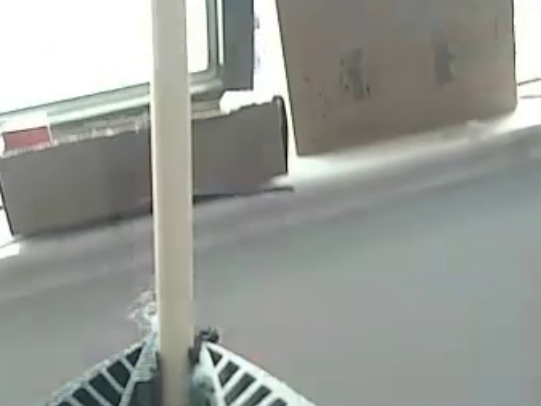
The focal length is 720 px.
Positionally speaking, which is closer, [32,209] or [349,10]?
[32,209]

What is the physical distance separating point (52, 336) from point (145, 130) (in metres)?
0.15

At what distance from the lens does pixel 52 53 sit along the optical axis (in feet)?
2.63

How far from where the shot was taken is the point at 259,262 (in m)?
0.52

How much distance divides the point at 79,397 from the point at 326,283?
0.43 m

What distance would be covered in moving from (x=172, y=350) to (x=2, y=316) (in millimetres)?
357

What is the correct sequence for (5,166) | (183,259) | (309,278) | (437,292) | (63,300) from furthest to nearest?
(437,292)
(309,278)
(63,300)
(5,166)
(183,259)

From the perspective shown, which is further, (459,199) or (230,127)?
(459,199)

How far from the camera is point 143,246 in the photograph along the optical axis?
1.514 ft

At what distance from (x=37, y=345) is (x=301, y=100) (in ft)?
0.86

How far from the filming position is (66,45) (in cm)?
80.9

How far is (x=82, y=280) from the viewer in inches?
17.78

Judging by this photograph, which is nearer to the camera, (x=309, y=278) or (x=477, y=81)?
(x=309, y=278)

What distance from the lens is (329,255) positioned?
0.54 m

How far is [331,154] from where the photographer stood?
0.56 metres

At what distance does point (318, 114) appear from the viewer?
0.56 meters

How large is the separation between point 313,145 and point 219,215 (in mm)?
119

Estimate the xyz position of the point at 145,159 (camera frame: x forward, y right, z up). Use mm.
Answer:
(449, -78, 27)

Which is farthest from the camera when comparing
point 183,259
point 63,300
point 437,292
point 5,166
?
point 437,292

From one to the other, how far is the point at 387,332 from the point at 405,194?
0.355 ft

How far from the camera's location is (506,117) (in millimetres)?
605

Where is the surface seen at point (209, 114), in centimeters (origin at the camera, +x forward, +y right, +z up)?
(46.1, -3.9, 5.6)

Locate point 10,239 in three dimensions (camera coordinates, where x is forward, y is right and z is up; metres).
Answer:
(0.427, -0.158, -0.022)
